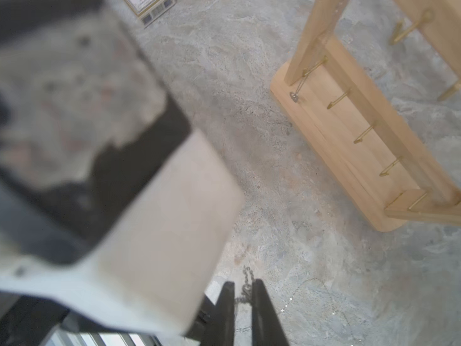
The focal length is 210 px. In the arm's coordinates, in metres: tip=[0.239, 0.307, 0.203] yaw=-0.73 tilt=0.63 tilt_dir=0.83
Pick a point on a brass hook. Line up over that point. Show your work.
Brass hook: pixel (427, 18)
Spot straight below the gripper: (241, 233)
Error right in the image: about 0.108 m
Error up in the image: about 0.138 m
Image right, in the arm's axes = (cos(yaw), sin(yaw)) = (cos(-0.73), sin(-0.73)) = (0.745, -0.667)
Image up, in the arm's axes = (-sin(yaw), cos(yaw)) = (0.667, 0.745)
Move = error right * image right + error up * image up = 0.108 * (0.745, -0.667) + 0.138 * (0.667, 0.745) = (0.173, 0.031) m
Goal = tip + move = (0.239, 0.307) + (0.173, 0.031) = (0.412, 0.338) m
Distance to move = sqrt(0.173^2 + 0.031^2) = 0.176 m
Lined up to begin with (within 0.02 m)? 0.176 >= 0.02, so no
